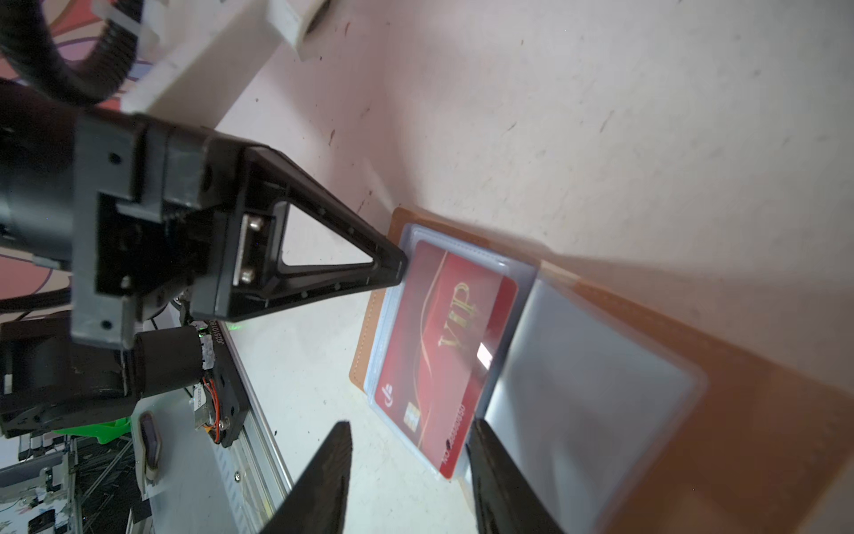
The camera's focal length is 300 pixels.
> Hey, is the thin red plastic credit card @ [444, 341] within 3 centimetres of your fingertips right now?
No.
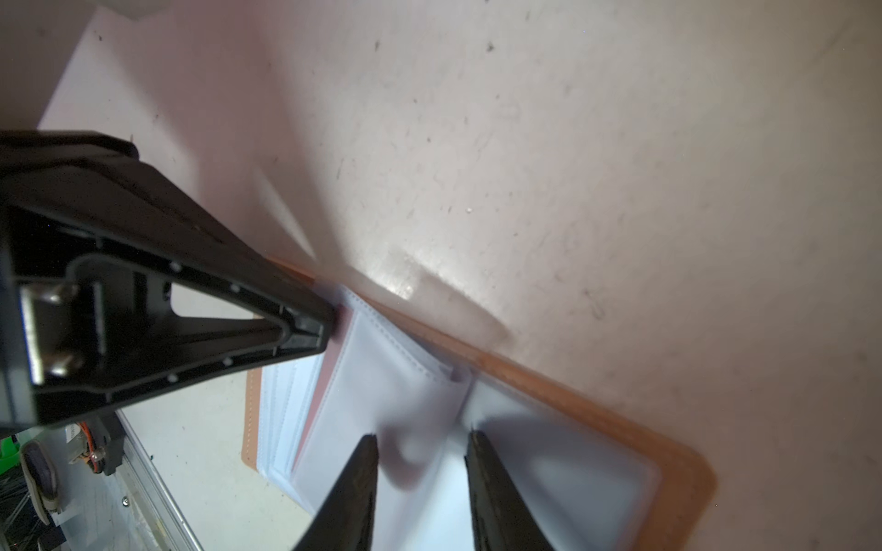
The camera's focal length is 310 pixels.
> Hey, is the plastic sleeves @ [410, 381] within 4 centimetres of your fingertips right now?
Yes.
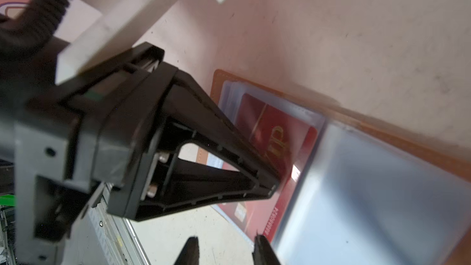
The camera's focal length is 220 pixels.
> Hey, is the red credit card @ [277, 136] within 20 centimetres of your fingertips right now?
Yes.
